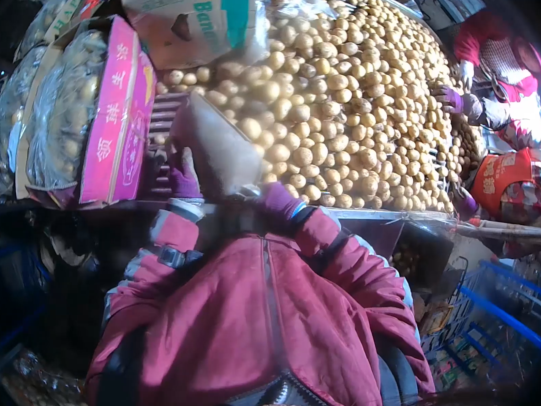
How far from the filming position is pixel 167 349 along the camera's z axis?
0.143 meters

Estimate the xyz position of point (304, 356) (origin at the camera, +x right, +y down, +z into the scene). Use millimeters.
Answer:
(30, 127, 139)

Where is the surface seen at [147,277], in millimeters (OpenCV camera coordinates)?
(-210, 129, 298)

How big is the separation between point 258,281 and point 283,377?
0.425 ft

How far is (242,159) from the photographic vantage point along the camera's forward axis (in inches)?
15.68

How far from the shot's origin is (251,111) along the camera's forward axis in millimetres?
490

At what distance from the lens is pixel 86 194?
0.258 m

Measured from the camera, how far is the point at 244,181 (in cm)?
41.8

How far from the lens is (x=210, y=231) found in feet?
3.910

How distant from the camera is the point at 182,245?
0.364 m

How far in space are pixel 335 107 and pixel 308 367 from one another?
54.3 centimetres

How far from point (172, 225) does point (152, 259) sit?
0.250 ft

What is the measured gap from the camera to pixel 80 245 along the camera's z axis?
1.001 meters

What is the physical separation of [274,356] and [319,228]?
257 millimetres

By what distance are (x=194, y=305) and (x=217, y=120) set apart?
31.5 cm

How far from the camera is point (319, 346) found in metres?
0.151

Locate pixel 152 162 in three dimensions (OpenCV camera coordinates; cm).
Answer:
(-31.9, -11.3, 50.1)
